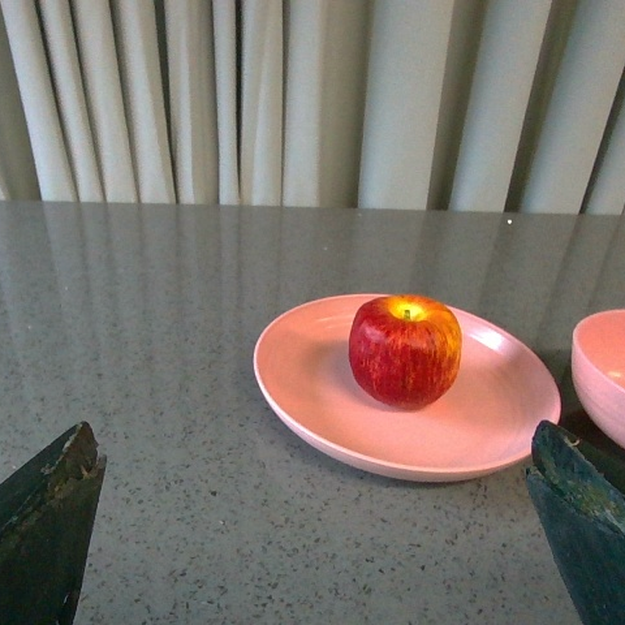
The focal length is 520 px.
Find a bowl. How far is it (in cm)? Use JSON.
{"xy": [621, 348], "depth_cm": 35.6}
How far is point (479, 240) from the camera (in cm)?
63.1
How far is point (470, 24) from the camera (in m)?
0.628
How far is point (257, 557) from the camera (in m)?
0.245
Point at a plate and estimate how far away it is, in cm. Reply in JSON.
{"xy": [474, 432], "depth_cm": 31.8}
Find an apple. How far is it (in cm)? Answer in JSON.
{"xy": [405, 337], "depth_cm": 30.3}
